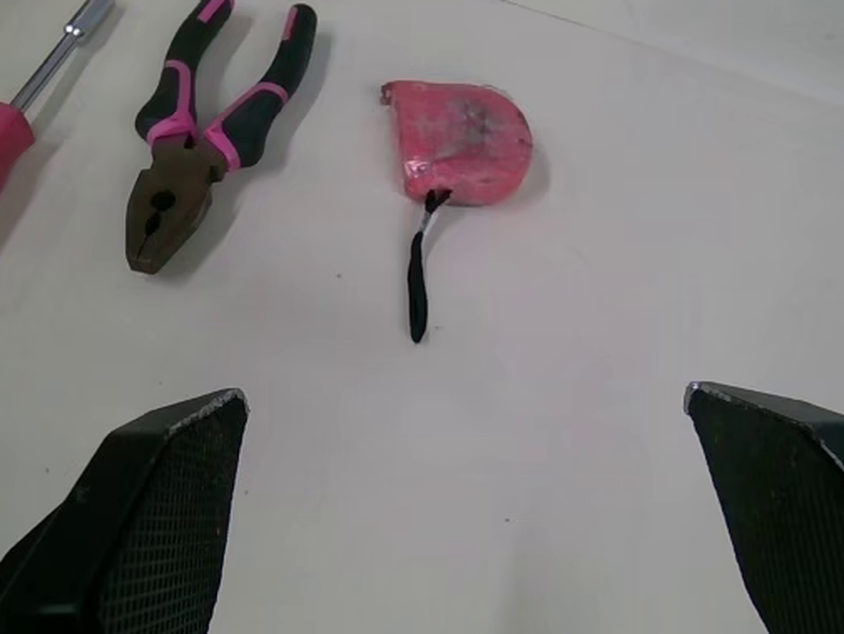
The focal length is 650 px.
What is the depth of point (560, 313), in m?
0.25
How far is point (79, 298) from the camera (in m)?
0.22
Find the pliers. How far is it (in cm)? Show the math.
Position in the image: (189, 159)
Opposite edges: (149, 102), (259, 157)
Size in the image = √((259 − 149)² + (157 − 102)²) = 123 px
True size ≈ 4.8 cm
Distance = focal length × true size / size in the image = 650 × 4.8 / 123 = 25.4 cm
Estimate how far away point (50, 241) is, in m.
0.23
